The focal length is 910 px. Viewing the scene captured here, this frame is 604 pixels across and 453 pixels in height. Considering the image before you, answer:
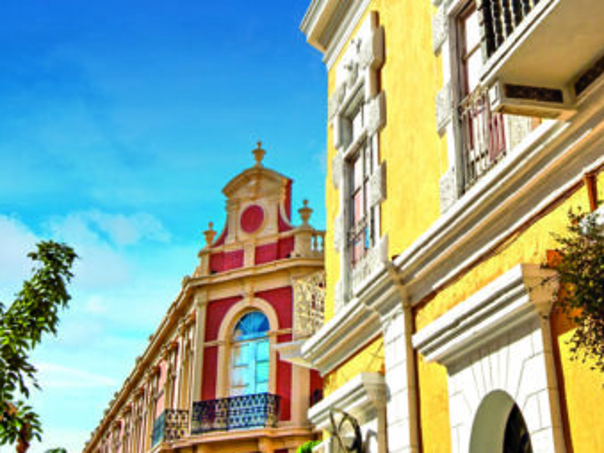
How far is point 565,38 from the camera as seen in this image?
19.5ft

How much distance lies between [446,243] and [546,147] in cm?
186

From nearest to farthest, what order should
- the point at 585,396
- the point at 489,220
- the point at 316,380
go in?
the point at 585,396
the point at 489,220
the point at 316,380

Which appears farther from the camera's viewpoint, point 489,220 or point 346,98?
point 346,98

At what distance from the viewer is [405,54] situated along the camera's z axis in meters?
10.1

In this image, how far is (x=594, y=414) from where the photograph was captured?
19.8 feet

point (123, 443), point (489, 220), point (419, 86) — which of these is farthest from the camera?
point (123, 443)

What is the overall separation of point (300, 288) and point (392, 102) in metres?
4.63

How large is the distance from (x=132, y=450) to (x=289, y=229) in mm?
13268

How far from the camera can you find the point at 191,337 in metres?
25.5

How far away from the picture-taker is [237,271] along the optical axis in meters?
25.0

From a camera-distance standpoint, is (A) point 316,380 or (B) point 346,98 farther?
(A) point 316,380

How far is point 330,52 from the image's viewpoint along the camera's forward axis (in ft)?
43.4

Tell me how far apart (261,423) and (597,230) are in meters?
19.2

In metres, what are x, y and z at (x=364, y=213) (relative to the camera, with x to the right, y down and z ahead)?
(0.80, -0.17, 11.19)

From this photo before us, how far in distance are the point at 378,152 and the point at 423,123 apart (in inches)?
56.1

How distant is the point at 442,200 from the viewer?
27.8 ft

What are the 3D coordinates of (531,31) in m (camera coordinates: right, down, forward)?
(1.54, -1.30, 5.89)

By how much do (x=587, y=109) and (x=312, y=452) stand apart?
695cm

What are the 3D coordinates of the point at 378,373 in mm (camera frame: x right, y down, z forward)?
(841, 1566, 9681)

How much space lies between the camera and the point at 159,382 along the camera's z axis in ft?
98.2

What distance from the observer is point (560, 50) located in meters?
6.07
